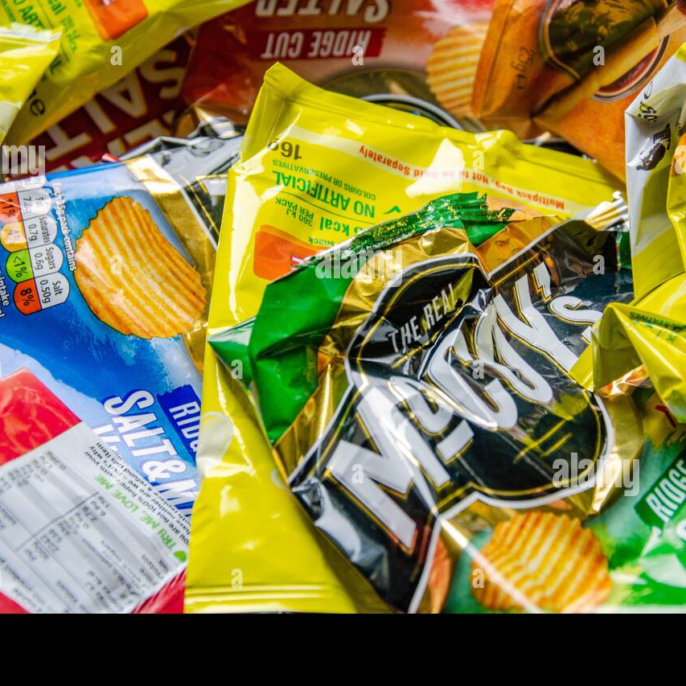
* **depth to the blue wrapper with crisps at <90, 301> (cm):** 38.7
